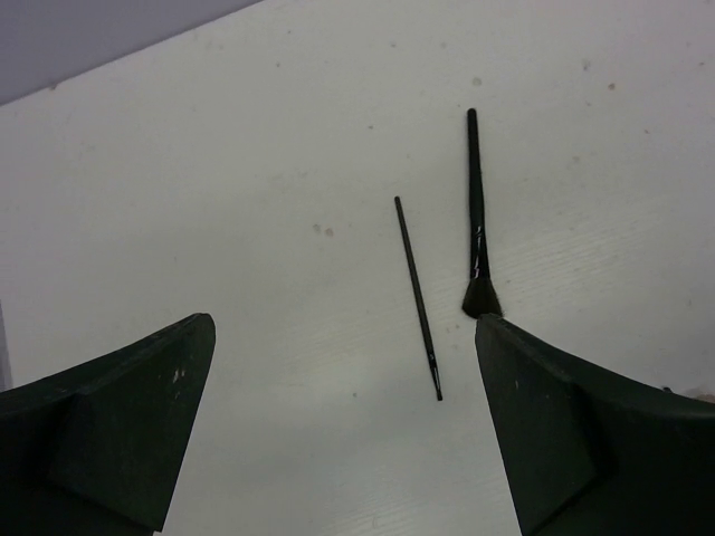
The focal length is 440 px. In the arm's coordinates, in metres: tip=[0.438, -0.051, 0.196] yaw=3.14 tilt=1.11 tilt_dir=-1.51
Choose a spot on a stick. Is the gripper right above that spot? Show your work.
Stick: at (417, 296)
Spot straight below the gripper: (387, 348)
Error right in the picture ≈ 0.025 m
Error up in the picture ≈ 0.039 m
Picture right, in the arm's axes = (cos(yaw), sin(yaw)) = (cos(3.14), sin(3.14)) = (-1.000, 0.002)
Picture up, in the arm's axes = (-sin(yaw), cos(yaw)) = (-0.002, -1.000)
Move = error right · picture right + error up · picture up = 0.025 · (-1.000, 0.002) + 0.039 · (-0.002, -1.000) = (-0.025, -0.039) m
New position = tip + move = (0.438, -0.051) + (-0.025, -0.039) = (0.413, -0.090) m
Length of the move = √((-0.025)² + (-0.039)²) = 0.046 m
Lined up (within 0.02 m)? 0.046 ≥ 0.02, so no
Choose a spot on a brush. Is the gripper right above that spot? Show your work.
Brush: at (477, 212)
Spot straight below the gripper: (387, 348)
Error right in the picture ≈ 0.074 m
Error up in the picture ≈ 0.103 m
Picture right, in the arm's axes = (cos(yaw), sin(yaw)) = (cos(3.14), sin(3.14)) = (-1.000, 0.002)
Picture up, in the arm's axes = (-sin(yaw), cos(yaw)) = (-0.002, -1.000)
Move = error right · picture right + error up · picture up = 0.074 · (-1.000, 0.002) + 0.103 · (-0.002, -1.000) = (-0.074, -0.103) m
New position = tip + move = (0.438, -0.051) + (-0.074, -0.103) = (0.364, -0.154) m
Length of the move = √((-0.074)² + (-0.103)²) = 0.127 m
Lined up (within 0.02 m)? 0.127 ≥ 0.02, so no
